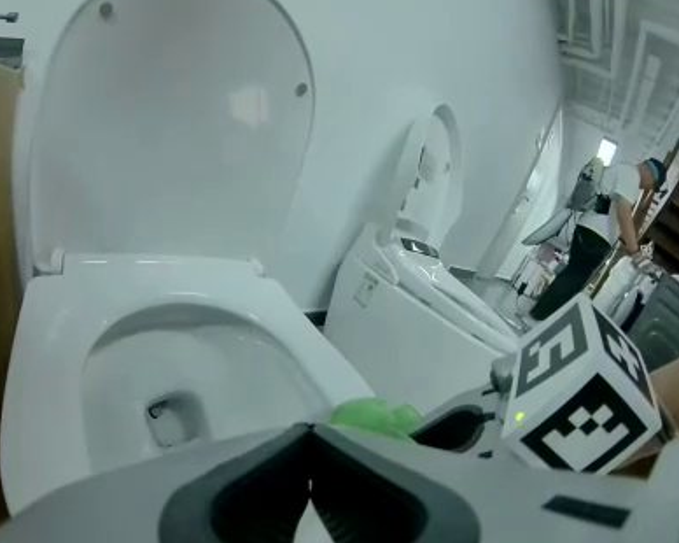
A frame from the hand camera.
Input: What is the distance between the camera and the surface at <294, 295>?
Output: roughly 0.962 meters
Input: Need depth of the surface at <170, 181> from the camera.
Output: roughly 0.292 meters
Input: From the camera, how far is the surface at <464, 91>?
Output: roughly 1.025 meters
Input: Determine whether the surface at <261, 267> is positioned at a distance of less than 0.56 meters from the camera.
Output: yes
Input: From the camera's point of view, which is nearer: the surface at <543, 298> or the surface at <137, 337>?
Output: the surface at <137, 337>
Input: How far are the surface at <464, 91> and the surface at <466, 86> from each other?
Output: roughly 0.026 meters
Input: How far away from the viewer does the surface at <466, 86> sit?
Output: roughly 1.014 meters
